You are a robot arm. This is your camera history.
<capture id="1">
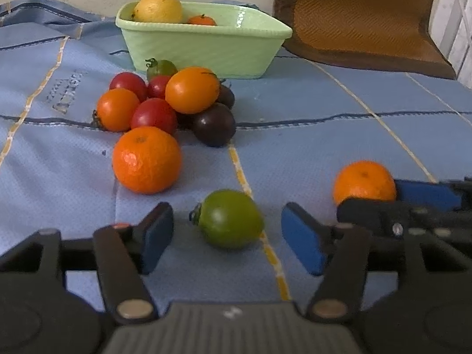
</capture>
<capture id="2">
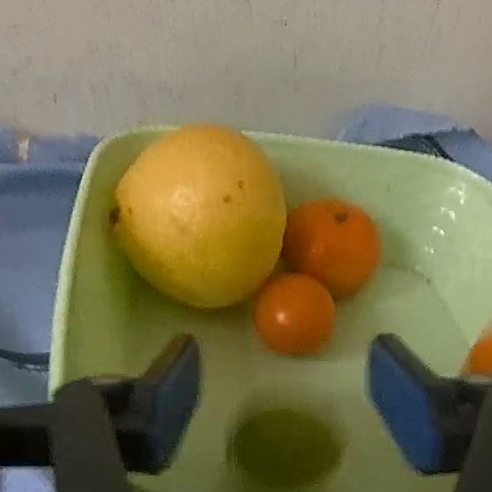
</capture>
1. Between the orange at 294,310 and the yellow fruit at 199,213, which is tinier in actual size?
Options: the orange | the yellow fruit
the orange
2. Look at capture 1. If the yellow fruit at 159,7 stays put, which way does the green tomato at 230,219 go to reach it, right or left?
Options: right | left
left
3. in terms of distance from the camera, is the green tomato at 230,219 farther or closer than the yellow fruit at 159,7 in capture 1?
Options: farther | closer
closer
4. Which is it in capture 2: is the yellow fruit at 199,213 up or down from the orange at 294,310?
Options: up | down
up
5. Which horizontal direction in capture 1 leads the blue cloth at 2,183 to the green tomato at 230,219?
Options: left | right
right
